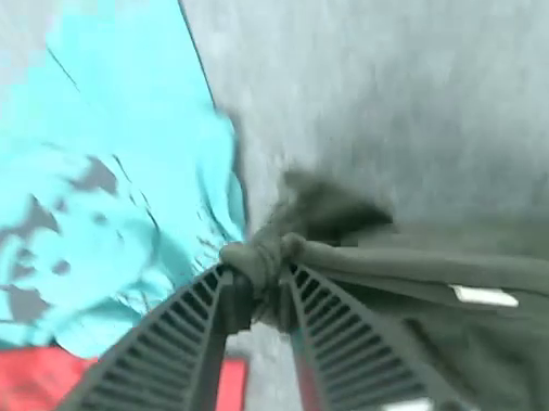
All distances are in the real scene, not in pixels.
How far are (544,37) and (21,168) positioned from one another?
13.38 inches

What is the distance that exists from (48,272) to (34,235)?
0.082 ft

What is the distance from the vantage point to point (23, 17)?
1.150 ft

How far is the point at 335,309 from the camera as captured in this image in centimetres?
10.7

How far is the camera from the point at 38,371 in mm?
303

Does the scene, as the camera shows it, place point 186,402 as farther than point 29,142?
No

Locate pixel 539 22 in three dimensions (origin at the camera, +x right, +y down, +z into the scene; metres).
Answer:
(0.163, -0.113, 0.301)

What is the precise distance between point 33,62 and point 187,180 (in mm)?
147

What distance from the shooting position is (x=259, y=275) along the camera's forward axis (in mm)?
131

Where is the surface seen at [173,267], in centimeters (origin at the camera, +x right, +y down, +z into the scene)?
(-6.3, 3.8, 30.9)

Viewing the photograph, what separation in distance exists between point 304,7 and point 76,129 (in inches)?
6.87

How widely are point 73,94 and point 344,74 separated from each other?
18.8 cm

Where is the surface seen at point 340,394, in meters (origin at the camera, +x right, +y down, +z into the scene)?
(0.011, 0.032, 0.085)

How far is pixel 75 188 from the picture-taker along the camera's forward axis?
315 millimetres

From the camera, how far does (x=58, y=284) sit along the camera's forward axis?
0.308 meters

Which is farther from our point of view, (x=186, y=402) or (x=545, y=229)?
(x=545, y=229)

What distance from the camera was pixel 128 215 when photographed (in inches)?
12.26

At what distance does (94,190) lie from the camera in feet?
1.031

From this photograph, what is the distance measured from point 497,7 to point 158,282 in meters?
0.270

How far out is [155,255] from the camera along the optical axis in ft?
1.012
